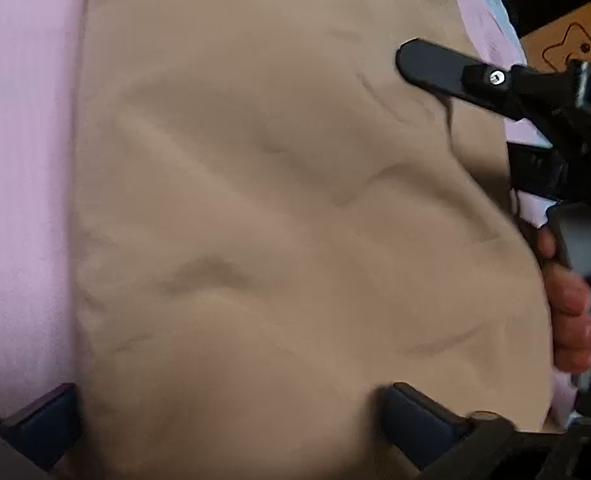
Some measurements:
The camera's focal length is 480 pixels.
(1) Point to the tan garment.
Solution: (261, 153)
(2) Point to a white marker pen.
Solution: no white marker pen visible
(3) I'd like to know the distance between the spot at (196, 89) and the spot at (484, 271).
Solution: 5.0 inches
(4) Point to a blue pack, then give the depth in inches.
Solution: not in the image
